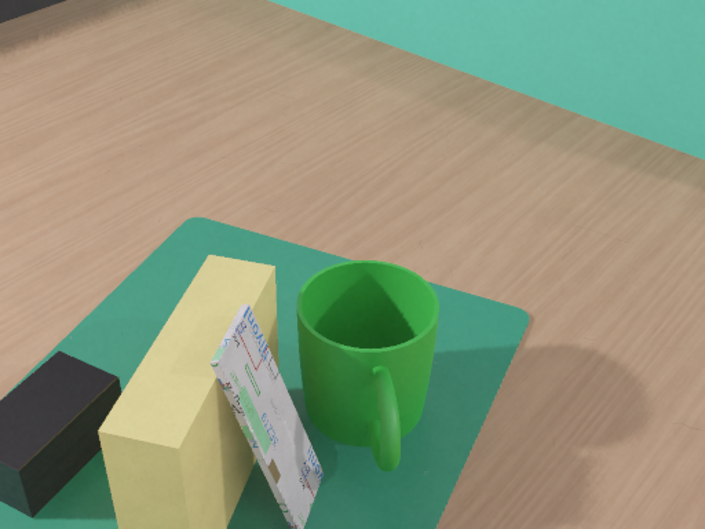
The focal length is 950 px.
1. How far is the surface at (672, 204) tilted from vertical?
Roughly 90°.
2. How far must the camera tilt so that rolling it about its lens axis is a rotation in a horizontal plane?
Roughly 52°.
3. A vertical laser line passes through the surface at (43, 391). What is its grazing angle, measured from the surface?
Roughly 90°.
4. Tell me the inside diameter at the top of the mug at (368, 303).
Roughly 71 millimetres.
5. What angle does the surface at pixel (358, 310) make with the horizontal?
Roughly 87°.
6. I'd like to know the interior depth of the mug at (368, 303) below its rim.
Roughly 68 millimetres.
